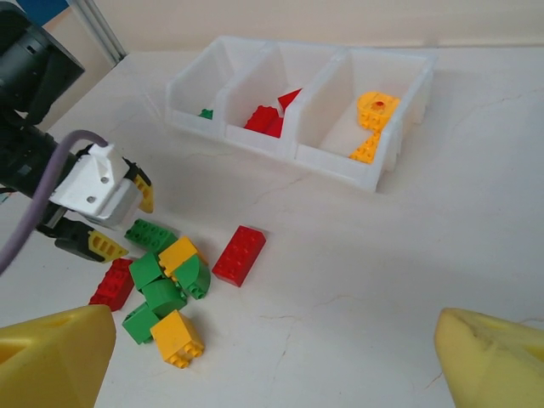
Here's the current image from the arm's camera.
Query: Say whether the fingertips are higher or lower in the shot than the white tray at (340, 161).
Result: lower
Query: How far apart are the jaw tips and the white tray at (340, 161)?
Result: 30.7 cm
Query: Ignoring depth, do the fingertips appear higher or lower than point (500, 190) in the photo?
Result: lower
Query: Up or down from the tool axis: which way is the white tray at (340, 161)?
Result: down
